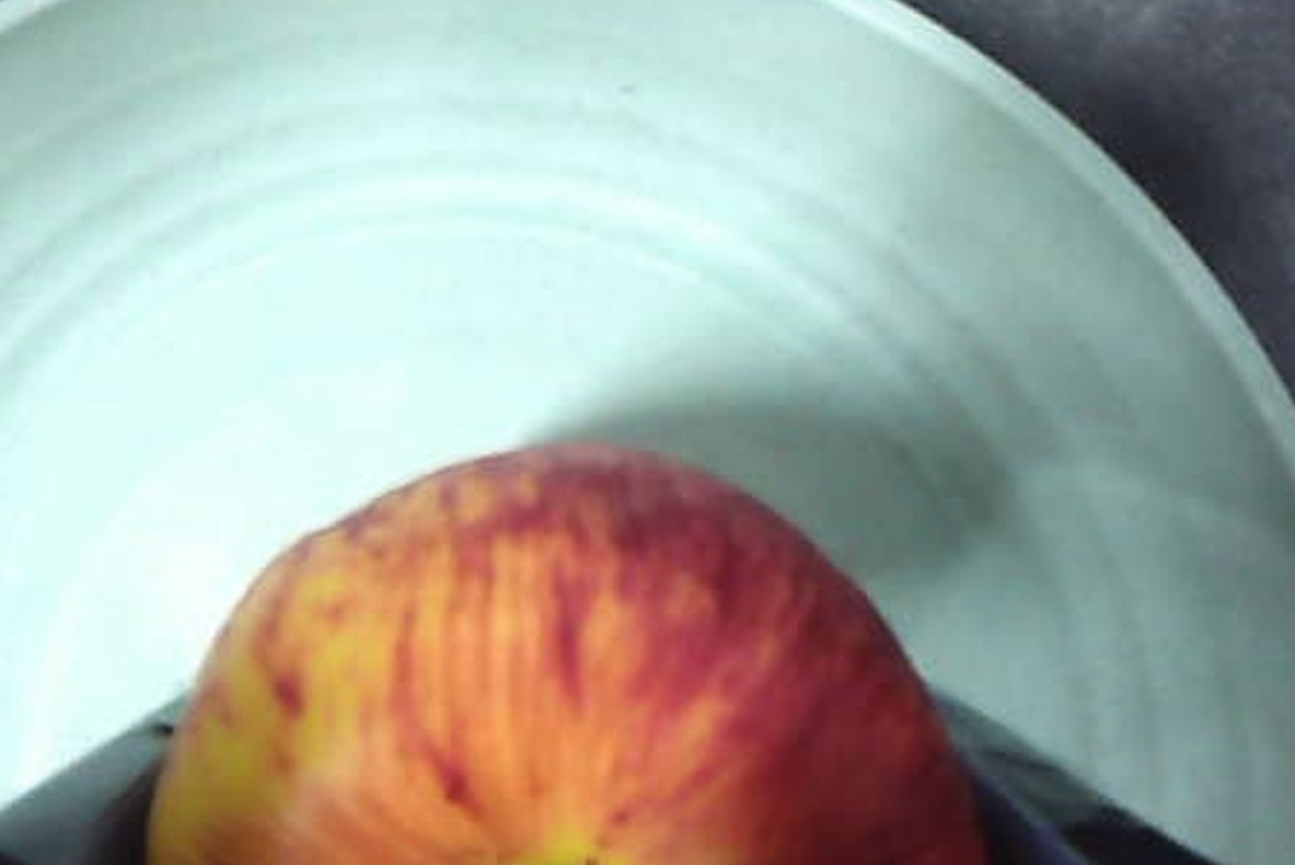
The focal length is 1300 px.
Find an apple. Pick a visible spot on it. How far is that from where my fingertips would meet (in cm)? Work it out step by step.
Where the fingertips would meet: pixel (565, 722), depth ≈ 13.4 cm
Apple: pixel (559, 765), depth ≈ 8.5 cm
Forward = object depth − fingertip depth = 8.5 − 13.4 = -4.9 cm
Right of the fingertips ≈ 0.0 cm
Down from the fingertips ≈ -0.7 cm
Total distance = √(forward² + right² + down²) = √((-4.9)² + 0.0² + (-0.7)²) = 4.9 cm
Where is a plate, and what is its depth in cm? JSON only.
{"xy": [307, 201], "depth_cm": 15.4}
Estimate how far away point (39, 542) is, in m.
0.161
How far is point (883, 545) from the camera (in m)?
0.153
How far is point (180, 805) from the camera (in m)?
0.094
